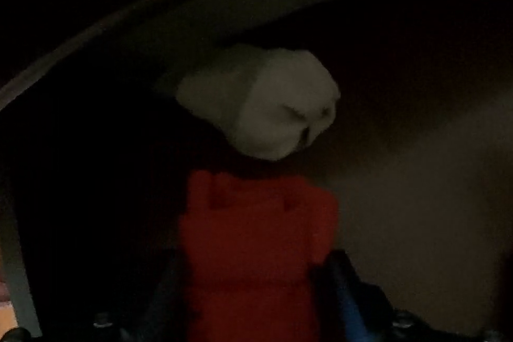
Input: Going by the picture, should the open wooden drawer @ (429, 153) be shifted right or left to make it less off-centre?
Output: Left
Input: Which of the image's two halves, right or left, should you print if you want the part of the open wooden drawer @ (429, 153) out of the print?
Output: Left
